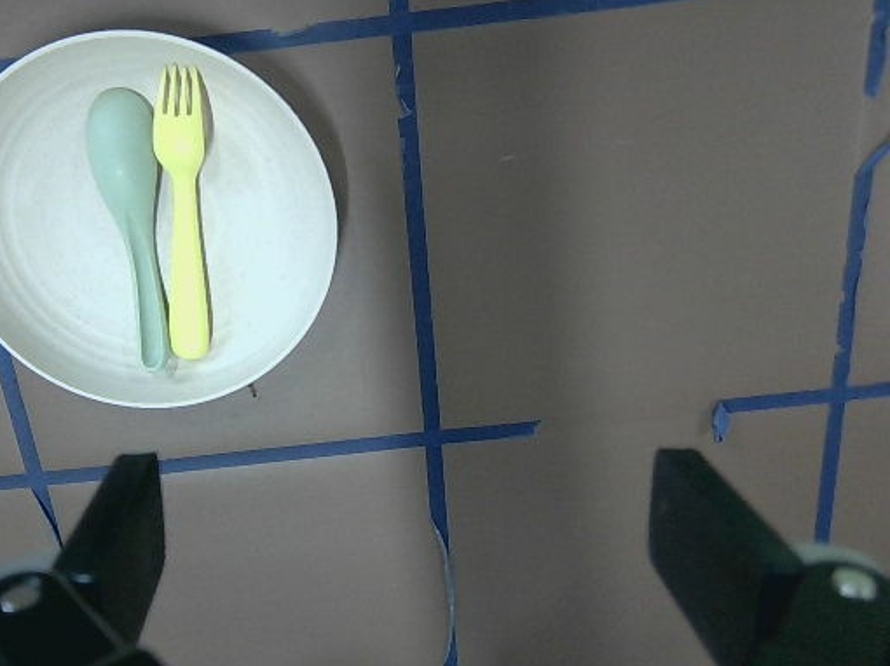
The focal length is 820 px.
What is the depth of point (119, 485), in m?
0.13
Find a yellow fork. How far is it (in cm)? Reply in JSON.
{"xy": [178, 119], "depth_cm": 40.3}
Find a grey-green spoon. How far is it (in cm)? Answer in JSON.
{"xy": [119, 119], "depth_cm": 41.4}
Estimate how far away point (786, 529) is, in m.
0.51
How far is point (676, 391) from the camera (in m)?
0.48
